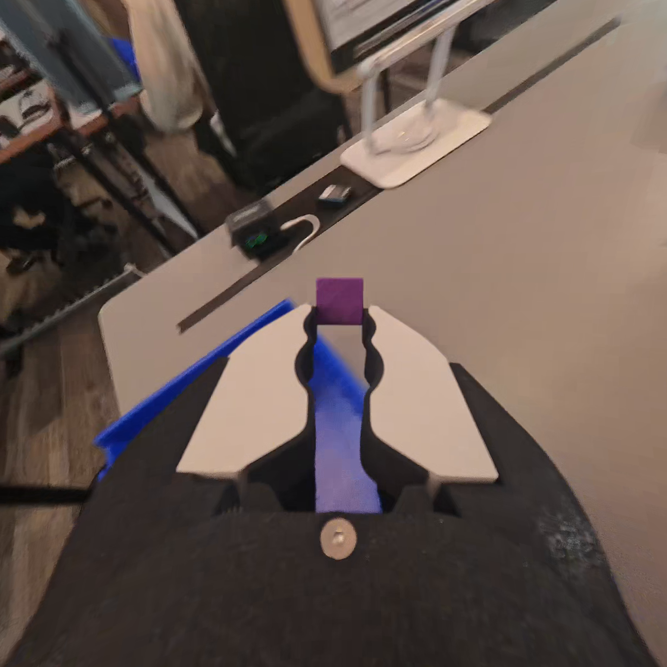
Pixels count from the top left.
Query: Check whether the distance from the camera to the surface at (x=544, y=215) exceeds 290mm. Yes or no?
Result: yes
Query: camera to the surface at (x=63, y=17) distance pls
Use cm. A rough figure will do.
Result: Looks like 76cm.
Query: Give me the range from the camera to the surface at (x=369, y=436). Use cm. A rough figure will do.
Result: About 7cm from the camera.
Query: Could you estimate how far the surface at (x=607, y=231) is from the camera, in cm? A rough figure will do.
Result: I'd say 35cm.
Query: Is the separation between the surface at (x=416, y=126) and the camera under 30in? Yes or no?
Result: yes
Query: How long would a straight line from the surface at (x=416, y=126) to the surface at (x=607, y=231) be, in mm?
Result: Estimated: 363mm.
